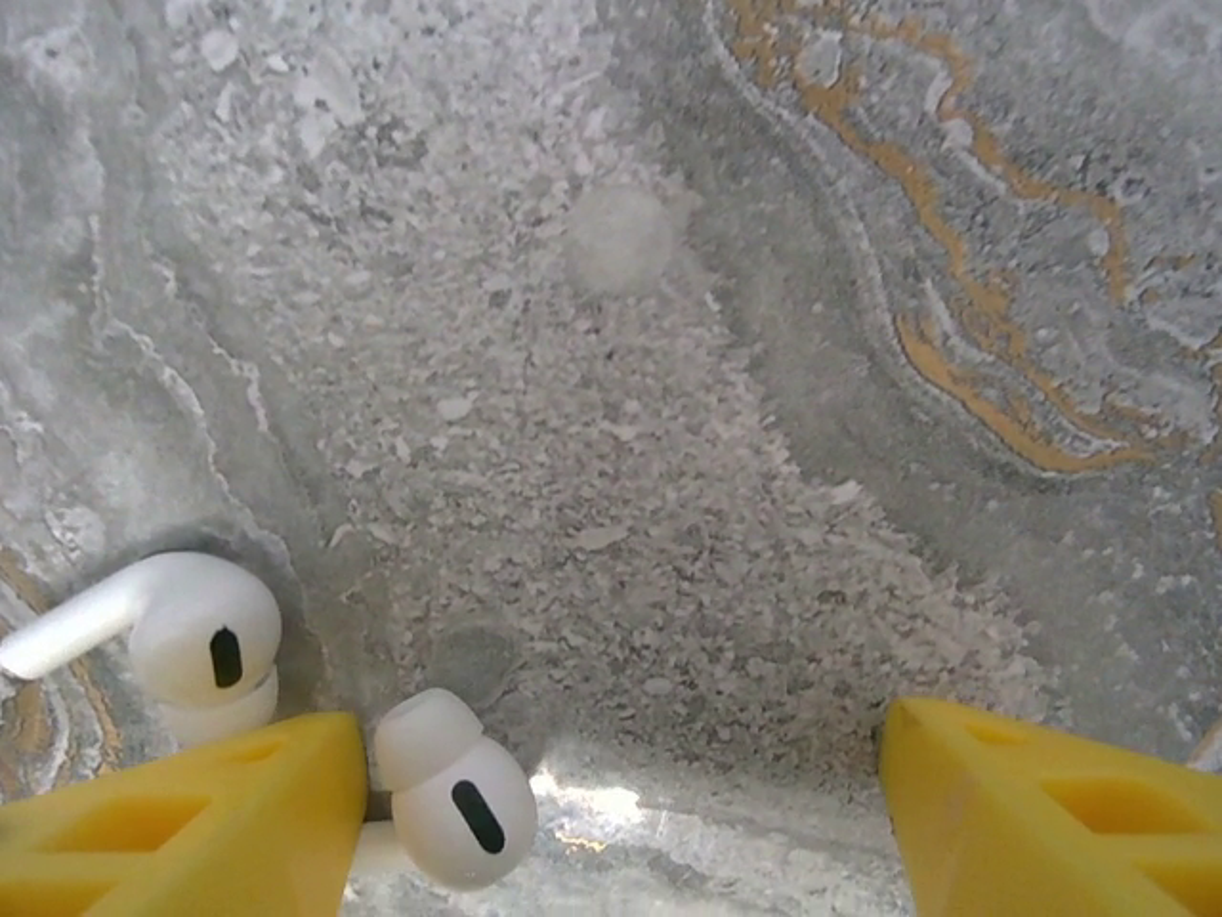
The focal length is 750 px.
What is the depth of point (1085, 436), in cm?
8.7
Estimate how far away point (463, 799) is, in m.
0.088
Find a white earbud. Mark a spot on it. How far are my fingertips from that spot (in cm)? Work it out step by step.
Where the fingertips would meet: at (622, 741), depth ≈ 9.4 cm
White earbud: at (201, 616), depth ≈ 7.7 cm
Forward = object depth - fingertip depth = 7.7 - 9.4 = -1.7 cm
Right of the fingertips ≈ -4.4 cm
Down from the fingertips ≈ -1.9 cm
Distance = √(forward² + right² + down²) = √((-1.7)² + (-4.4)² + (-1.9)²) = 5.1 cm
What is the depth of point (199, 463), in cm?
8.7
